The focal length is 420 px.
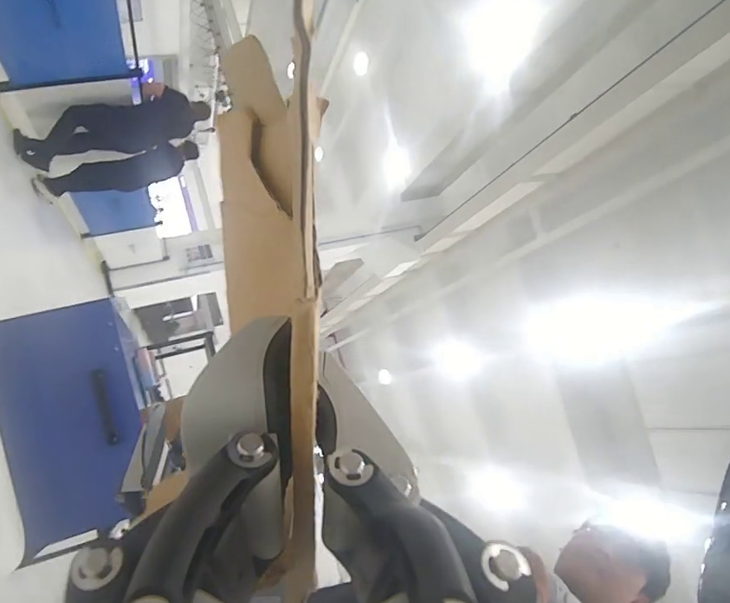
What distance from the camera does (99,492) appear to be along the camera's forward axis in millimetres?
634

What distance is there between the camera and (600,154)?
449.5cm

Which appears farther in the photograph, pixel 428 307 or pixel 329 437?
pixel 428 307

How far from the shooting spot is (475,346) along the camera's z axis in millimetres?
5795

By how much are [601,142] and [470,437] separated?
370.5cm

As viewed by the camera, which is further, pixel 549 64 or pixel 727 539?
pixel 549 64

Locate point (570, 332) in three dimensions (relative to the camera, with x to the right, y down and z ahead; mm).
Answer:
(2353, 368, 5094)

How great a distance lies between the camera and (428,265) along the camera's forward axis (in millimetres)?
6457

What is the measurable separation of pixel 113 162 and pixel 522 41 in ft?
13.44

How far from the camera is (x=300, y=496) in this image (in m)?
0.10

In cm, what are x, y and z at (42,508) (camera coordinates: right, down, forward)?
(-54.7, 34.7, 58.6)

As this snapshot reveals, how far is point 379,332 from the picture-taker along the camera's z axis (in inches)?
288.03

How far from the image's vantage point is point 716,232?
3850 millimetres

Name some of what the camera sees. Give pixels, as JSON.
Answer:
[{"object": "carton", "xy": [249, 248]}]

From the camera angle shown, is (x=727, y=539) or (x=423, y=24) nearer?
(x=727, y=539)

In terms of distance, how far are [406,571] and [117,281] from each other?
23.838 ft

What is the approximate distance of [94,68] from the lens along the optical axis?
130.29 inches

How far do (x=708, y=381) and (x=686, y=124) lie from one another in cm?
237.7
